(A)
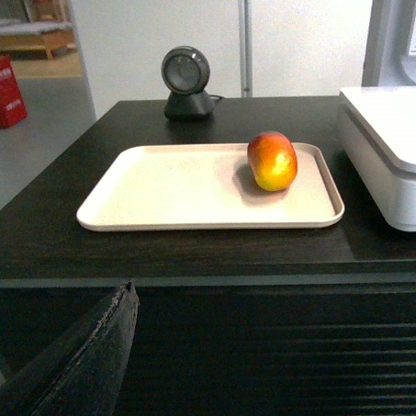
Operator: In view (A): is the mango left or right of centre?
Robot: right
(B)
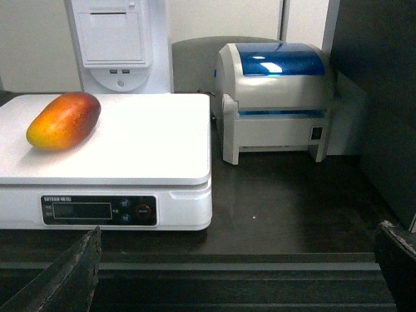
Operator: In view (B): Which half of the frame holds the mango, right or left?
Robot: left
